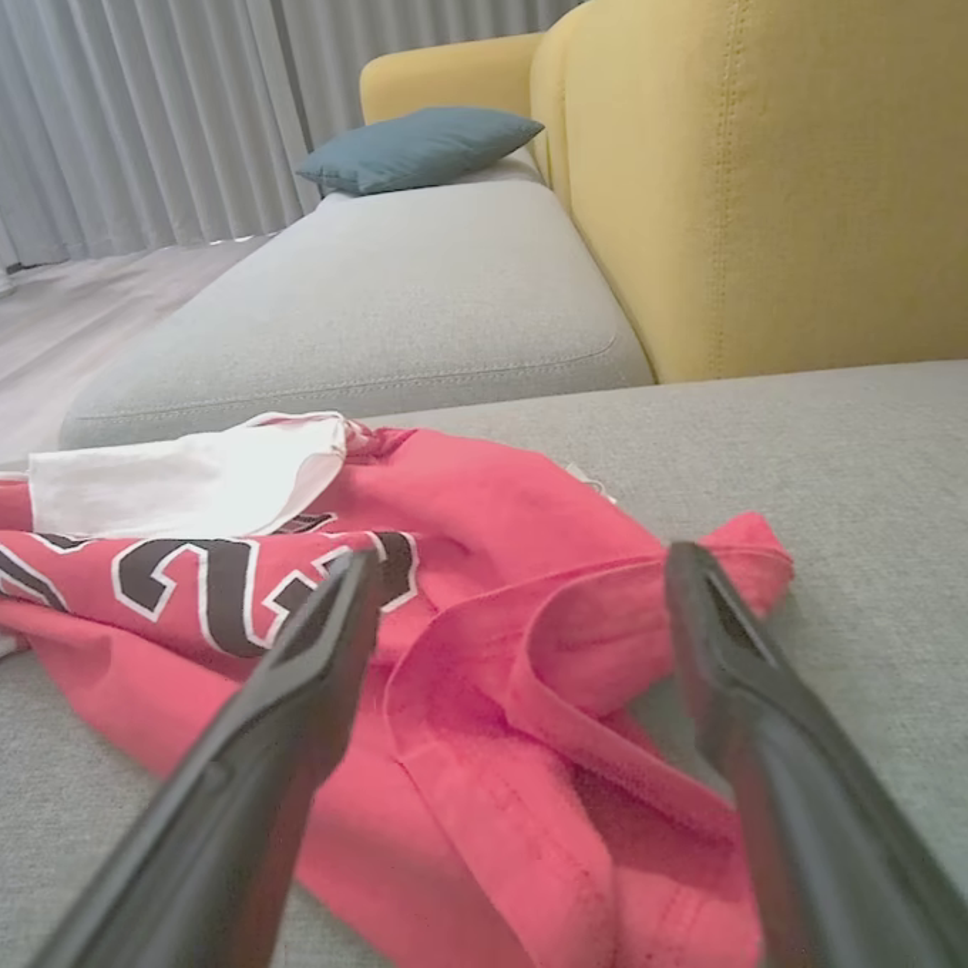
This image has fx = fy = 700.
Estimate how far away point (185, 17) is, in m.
3.065
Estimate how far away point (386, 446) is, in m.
0.301
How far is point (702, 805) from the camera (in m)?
0.153
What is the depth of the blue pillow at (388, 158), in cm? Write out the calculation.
Actual span ≈ 54.0 cm
Endpoints: (312, 181), (527, 119)
Span in pixels = √((527 - 312)² + (181 - 119)²) = 224 px
Depth = focal length · actual span / span in pixels = 700 · 54.0 / 224 = 168.8 cm
